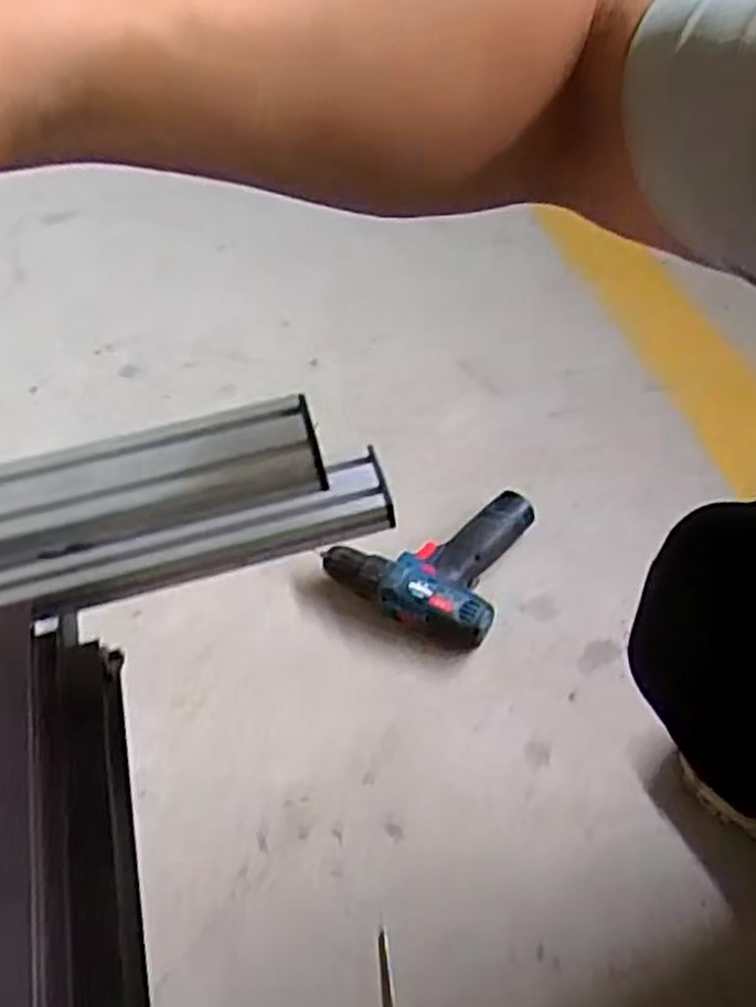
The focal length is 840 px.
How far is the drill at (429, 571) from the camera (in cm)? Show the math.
Edge pixels: (326, 574), (533, 508)
Physical span ≈ 22.7 cm
Span in pixels = √((533 - 326)² + (574 - 508)²) = 217 px
Distance from the camera = focal length · physical span / span in pixels = 840 · 22.7 / 217 = 87.9 cm
